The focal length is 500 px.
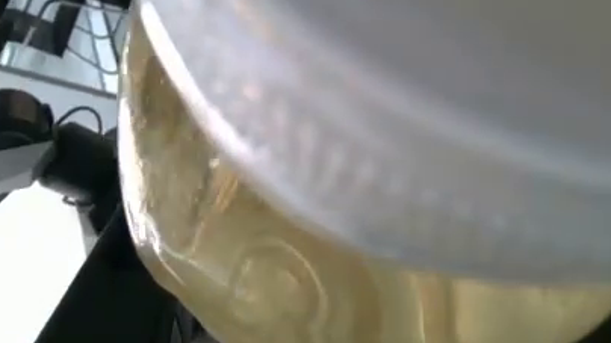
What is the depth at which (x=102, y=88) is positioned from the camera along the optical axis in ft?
9.282

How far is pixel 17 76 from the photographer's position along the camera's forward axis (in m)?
2.529

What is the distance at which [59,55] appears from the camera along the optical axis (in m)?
2.772

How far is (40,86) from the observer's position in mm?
2555
